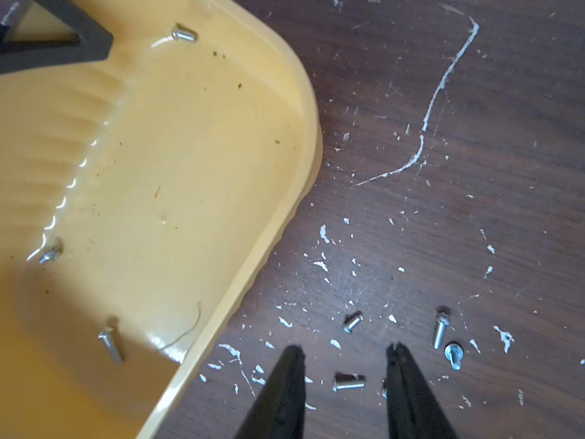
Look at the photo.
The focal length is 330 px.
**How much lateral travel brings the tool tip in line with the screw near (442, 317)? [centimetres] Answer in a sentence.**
Measured left/right from the fingertips, the screw near (442, 317) sits 6.8 centimetres to the right.

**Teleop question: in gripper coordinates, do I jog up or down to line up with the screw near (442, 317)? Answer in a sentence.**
In the gripper's frame, pointing straight at the screw near (442, 317) requires the gripper to move down.

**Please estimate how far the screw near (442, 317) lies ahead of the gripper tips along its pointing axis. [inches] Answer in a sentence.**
Along the gripper's pointing direction, the screw near (442, 317) lies ahead of the fingertips by 3.9 inches.

